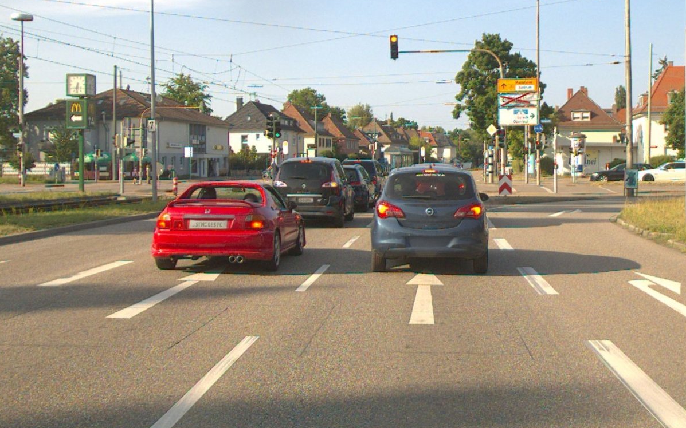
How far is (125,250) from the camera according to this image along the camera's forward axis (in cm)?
1633

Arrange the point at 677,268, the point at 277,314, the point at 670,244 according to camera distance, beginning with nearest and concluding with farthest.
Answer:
the point at 277,314 → the point at 677,268 → the point at 670,244

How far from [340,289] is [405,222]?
1784 mm

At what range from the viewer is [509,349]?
768 cm

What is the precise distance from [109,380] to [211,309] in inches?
128

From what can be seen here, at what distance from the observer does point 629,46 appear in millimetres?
43057

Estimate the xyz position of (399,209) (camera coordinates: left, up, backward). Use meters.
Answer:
(-0.78, 0.06, -12.85)

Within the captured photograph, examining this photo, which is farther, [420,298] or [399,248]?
[399,248]

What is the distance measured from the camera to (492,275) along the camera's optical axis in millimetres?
12866

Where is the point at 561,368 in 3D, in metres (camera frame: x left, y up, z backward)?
(-1.65, -1.11, -6.92)

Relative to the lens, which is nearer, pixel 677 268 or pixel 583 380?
pixel 583 380

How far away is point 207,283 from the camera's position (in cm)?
1188

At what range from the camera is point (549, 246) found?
17267mm

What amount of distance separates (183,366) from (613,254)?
10.7 m

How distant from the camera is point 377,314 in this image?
9.53 meters

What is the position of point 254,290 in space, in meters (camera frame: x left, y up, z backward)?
(1.05, -0.87, -11.19)

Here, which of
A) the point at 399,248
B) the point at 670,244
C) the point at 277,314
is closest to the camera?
the point at 277,314

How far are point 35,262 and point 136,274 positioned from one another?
2236mm

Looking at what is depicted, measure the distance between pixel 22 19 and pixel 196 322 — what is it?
64414 mm

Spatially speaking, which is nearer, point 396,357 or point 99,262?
point 396,357

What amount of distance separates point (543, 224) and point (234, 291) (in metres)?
14.1

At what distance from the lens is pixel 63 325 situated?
8.79 m

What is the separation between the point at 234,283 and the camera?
12.0 m
